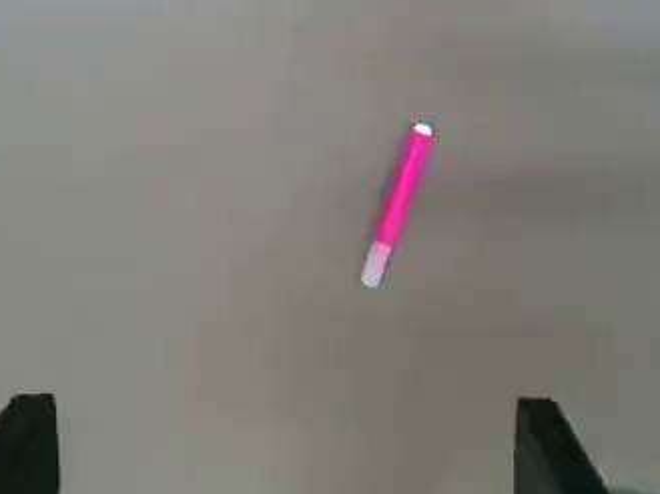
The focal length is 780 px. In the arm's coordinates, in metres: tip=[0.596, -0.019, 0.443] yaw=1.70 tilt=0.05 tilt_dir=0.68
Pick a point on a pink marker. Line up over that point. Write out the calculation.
Pink marker: pixel (420, 135)
Where the gripper would land: (316, 124)
Offset right in the image ~ 0.079 m
Offset up in the image ~ -0.008 m
Image right, in the arm's axes = (cos(yaw), sin(yaw)) = (cos(1.70), sin(1.70)) = (-0.129, 0.992)
Image up, in the arm's axes = (-sin(yaw), cos(yaw)) = (-0.992, -0.129)
Move = offset right * image right + offset up * image up = 0.079 * (-0.129, 0.992) + (-0.008) * (-0.992, -0.129) = (-0.002, 0.079) m
Target = tip + move = (0.596, -0.019) + (-0.002, 0.079) = (0.594, 0.060) m
Distance to move = sqrt((-0.002)**2 + 0.079**2) = 0.079 m
Lined up before the move (within 0.02 m)? 0.079 >= 0.02, so no
